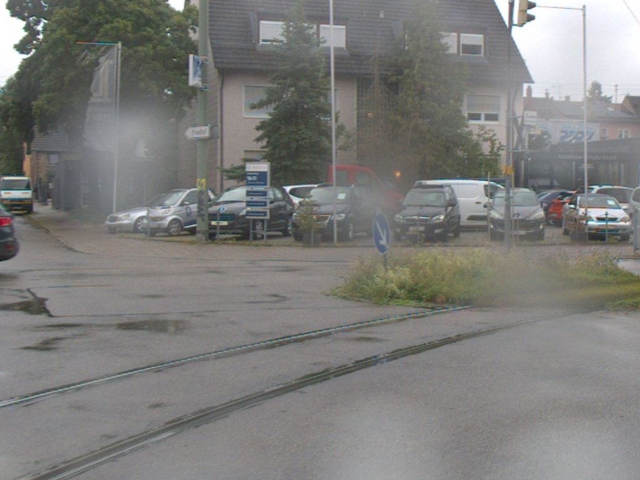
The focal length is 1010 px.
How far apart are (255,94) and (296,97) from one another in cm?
606

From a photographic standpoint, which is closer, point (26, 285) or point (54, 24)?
point (26, 285)

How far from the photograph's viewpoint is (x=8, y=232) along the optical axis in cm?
1768

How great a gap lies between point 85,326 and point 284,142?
3112cm

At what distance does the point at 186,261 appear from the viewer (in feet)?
70.9

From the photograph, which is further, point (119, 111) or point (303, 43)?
point (303, 43)

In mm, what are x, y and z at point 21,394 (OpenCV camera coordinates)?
(-2172, 1070, 7543)

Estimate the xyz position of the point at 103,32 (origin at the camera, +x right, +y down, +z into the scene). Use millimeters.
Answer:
(-8723, -7995, 40775)

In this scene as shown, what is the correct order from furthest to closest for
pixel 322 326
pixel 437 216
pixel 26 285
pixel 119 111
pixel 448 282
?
pixel 119 111
pixel 437 216
pixel 26 285
pixel 448 282
pixel 322 326

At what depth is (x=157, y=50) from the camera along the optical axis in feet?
138

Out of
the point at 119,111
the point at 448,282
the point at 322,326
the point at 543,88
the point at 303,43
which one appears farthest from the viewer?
the point at 303,43

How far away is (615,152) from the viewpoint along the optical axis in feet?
168

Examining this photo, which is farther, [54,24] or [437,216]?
[54,24]

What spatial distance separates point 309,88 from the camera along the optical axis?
41.9 m

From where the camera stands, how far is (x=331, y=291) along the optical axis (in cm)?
1491

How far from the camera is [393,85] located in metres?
49.1

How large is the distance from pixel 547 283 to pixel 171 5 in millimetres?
35843

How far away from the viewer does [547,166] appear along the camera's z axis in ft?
166

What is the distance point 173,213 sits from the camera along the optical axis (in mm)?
33595

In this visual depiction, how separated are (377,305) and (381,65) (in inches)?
1399

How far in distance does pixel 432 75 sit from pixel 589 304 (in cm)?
3364

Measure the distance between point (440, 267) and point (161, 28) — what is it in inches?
1217

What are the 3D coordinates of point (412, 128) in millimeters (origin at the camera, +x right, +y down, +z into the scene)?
(4281, -4926, 46205)
